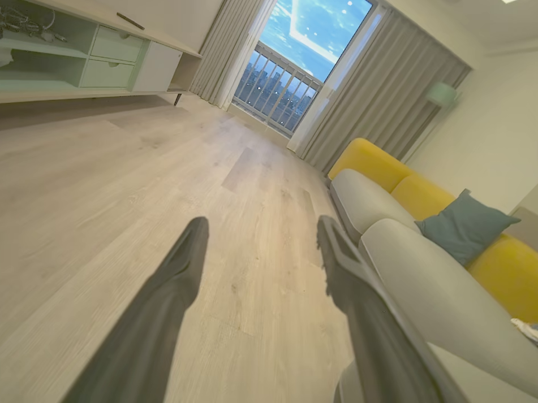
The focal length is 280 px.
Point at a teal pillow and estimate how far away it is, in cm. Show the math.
Pixel: (469, 224)
Endpoints: (452, 203), (487, 246)
Size in the image = sqrt((487 - 452)^2 + (246 - 203)^2) = 55 px
True size: about 36.5 cm
Depth = focal length * true size / size in the image = 280 * 36.5 / 55 = 185.8 cm
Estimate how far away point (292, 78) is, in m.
3.698
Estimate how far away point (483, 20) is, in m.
2.810
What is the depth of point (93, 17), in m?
1.001
